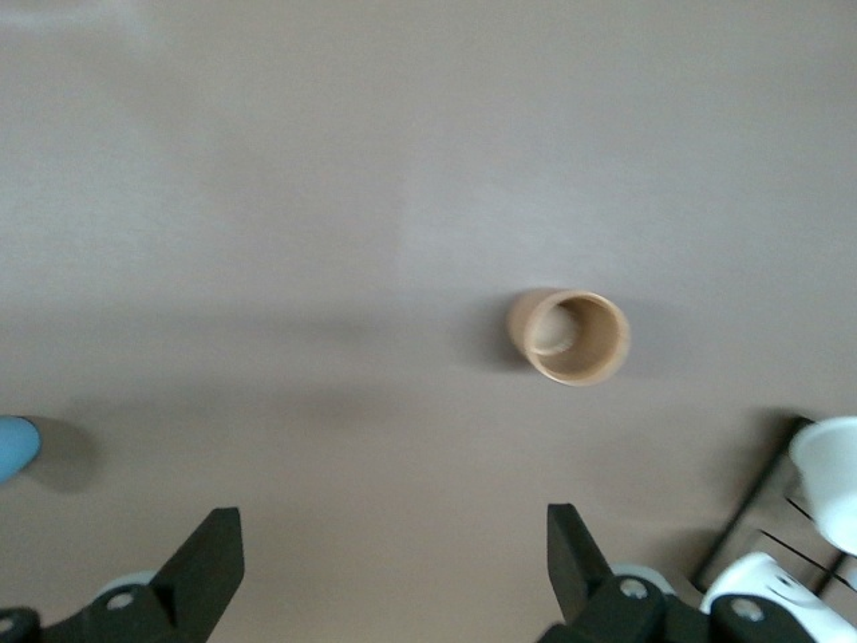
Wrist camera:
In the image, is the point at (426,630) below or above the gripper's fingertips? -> below
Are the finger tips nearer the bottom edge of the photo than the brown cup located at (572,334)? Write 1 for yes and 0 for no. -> 1
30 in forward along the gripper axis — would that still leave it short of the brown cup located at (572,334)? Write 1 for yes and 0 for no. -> 0
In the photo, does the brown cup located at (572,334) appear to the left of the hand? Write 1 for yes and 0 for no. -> 0
